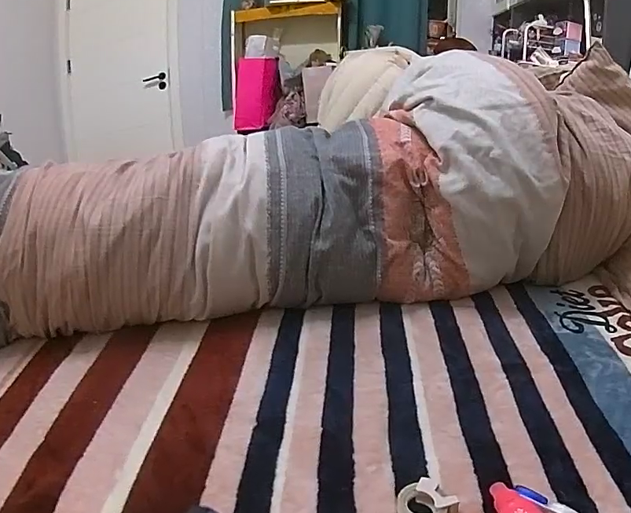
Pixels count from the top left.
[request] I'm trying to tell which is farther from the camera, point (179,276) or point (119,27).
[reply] It would be point (119,27).
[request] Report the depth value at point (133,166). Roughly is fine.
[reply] 67 cm, roughly.
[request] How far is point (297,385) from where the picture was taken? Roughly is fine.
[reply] It's 53 cm away.
